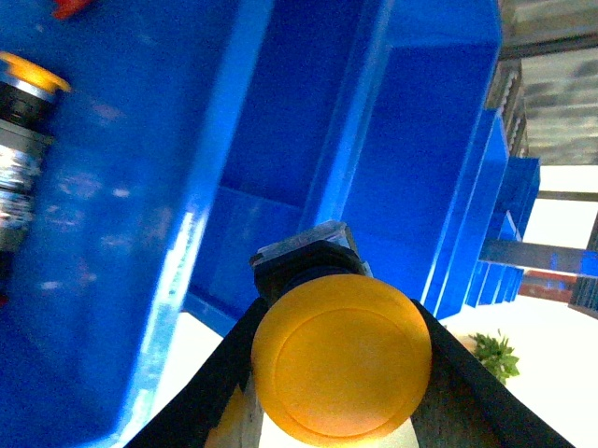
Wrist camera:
Relative to the camera, the point at 375,333 sits at a depth of 7.3 cm.
Ranking the wide yellow cap at pixel 341,358 and the point at 49,113 by depth, the farther comes out as the point at 49,113.
The point at 279,278 lies at roughly 9.6 cm from the camera.
The point at 332,346 and the wide yellow cap at pixel 341,358 are 0.3 cm apart.
The distance from the point at 365,404 to the point at 349,314 is 1.9 cm.
